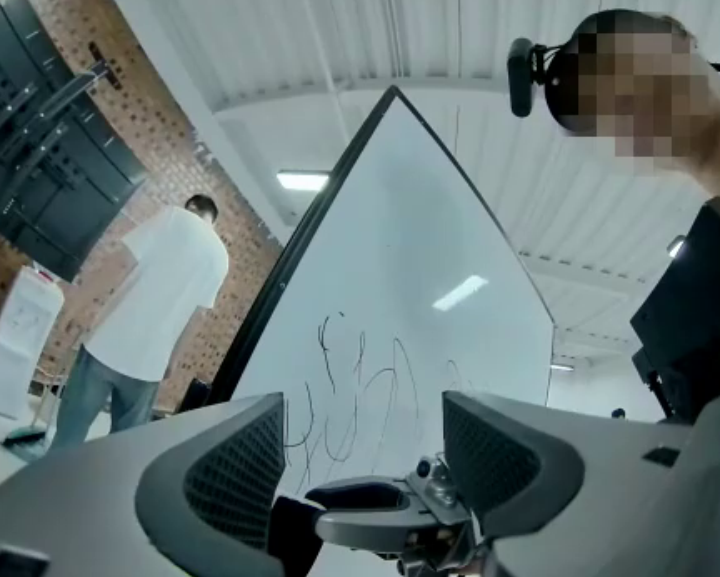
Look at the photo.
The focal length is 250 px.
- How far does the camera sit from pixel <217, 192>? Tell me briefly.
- Looks like 2.20 m.
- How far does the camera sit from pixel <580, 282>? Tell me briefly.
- Looks like 2.22 m.
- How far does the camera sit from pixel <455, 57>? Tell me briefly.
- Looks like 1.07 m.
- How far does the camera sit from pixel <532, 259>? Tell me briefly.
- Looks like 2.44 m.
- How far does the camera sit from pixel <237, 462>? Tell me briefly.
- Looks like 0.07 m.
